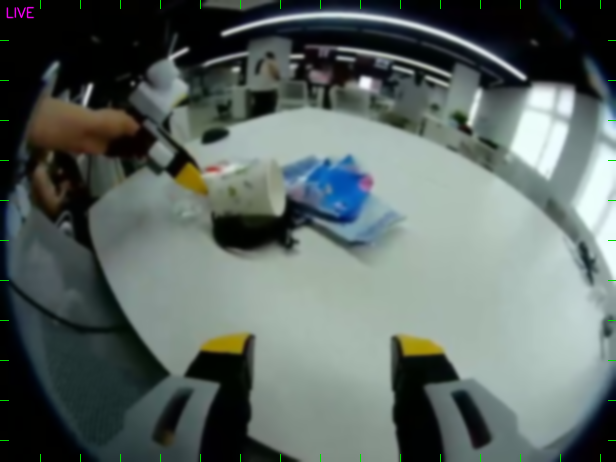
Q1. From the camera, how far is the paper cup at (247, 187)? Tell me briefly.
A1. About 0.206m from the camera.

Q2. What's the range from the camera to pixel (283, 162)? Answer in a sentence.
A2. Pixel (283, 162) sits about 0.409m away.

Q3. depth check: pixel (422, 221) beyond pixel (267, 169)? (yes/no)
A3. Yes.

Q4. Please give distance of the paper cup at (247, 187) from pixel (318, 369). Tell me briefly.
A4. Straight line: 0.192m.

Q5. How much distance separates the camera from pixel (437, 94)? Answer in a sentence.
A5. I'd say 3.679m.

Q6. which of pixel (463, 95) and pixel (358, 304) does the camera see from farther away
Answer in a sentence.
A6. Pixel (463, 95) is farther.

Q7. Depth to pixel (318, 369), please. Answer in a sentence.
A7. I'd estimate 0.149m.

